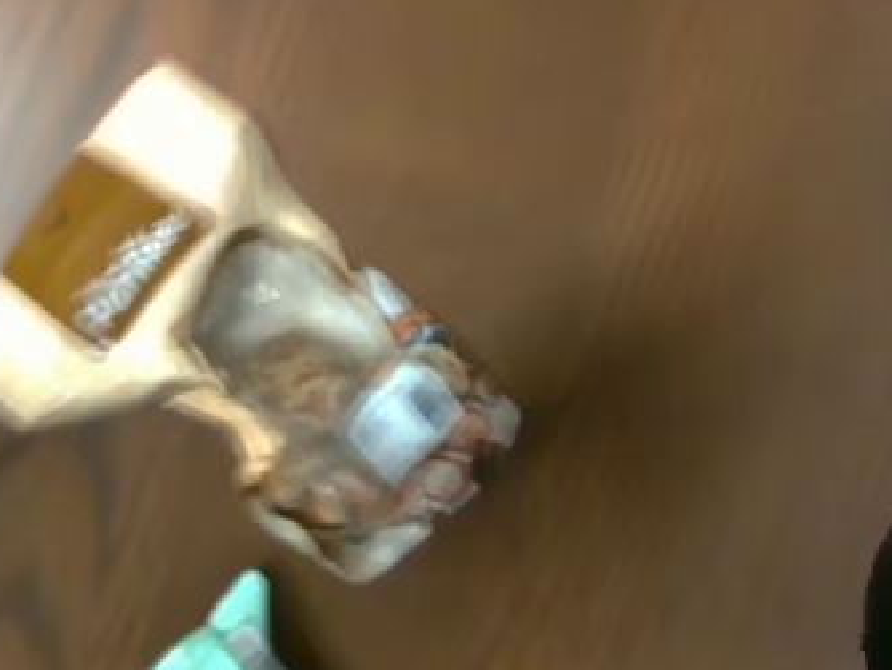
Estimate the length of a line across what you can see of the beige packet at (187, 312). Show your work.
True size: about 21.4 cm
Edges: (43, 206), (453, 508)
Apparent size = sqrt((453 - 43)^2 + (508 - 206)^2) = 509 px
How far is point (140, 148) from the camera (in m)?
0.348
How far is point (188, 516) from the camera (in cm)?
38.4
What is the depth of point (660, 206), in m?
0.423
